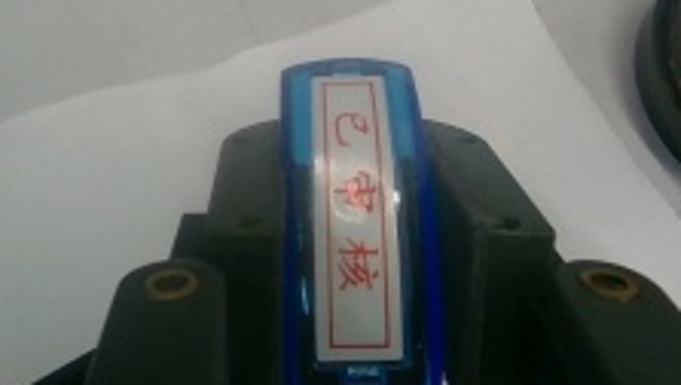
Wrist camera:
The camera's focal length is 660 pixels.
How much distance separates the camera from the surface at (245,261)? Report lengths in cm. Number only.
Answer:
7.7
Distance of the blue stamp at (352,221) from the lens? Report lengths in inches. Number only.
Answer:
3.5
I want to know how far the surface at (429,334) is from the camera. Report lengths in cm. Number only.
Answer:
9.0
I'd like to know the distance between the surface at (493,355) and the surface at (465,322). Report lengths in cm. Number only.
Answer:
0.5
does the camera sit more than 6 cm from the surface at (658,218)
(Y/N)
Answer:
Y.
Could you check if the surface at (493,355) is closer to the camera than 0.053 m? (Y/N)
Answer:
N.
